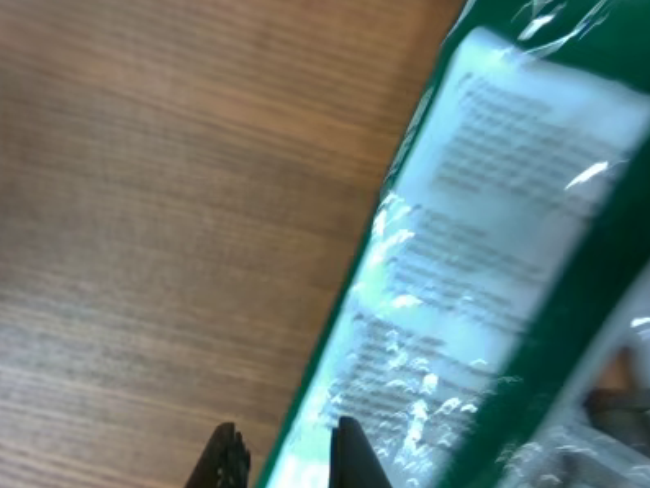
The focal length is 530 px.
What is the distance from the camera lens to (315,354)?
15.8cm

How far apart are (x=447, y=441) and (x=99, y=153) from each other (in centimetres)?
13.2

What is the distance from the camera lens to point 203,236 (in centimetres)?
15.4

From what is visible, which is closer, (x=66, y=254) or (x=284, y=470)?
(x=284, y=470)

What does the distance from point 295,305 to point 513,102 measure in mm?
81

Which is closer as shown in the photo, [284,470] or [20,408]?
[284,470]

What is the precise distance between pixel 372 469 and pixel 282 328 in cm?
9.3

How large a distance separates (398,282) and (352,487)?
0.08m

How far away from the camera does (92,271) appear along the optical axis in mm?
157

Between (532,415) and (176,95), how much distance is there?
5.34 inches

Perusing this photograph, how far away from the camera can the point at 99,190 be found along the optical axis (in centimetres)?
15.0

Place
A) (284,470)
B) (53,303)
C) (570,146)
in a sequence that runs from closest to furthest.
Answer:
(284,470) < (570,146) < (53,303)

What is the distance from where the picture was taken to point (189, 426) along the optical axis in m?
0.17

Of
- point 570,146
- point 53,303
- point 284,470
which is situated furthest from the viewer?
point 53,303

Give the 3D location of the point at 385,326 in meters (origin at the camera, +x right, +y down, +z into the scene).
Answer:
(0.017, 0.023, 0.148)

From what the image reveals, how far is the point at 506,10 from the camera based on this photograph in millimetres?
132

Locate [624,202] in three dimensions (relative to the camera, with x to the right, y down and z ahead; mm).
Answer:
(77, -11, 139)

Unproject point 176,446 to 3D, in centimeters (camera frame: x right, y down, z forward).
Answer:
(-5.0, 6.8, 17.3)

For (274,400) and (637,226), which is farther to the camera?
(274,400)

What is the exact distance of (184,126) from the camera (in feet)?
0.48

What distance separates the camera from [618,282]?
14.5 cm

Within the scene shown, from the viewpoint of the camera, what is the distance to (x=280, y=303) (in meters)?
0.16

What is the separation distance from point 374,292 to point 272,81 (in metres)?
0.06
